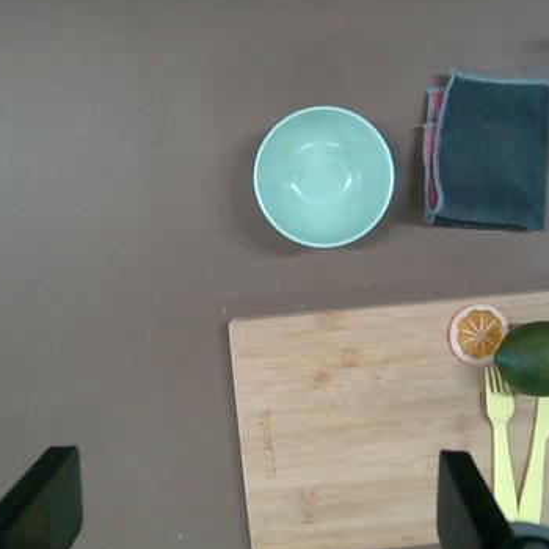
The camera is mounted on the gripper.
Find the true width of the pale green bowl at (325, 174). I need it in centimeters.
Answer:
12.2 centimeters
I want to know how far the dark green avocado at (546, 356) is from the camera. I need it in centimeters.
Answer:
52.0 centimeters
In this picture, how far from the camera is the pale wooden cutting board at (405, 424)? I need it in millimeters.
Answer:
580 millimeters
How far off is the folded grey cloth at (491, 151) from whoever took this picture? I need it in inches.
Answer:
22.0 inches
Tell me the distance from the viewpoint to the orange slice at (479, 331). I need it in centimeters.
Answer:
57.2 centimeters
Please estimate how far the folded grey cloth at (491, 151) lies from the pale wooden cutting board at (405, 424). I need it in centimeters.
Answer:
27.0 centimeters
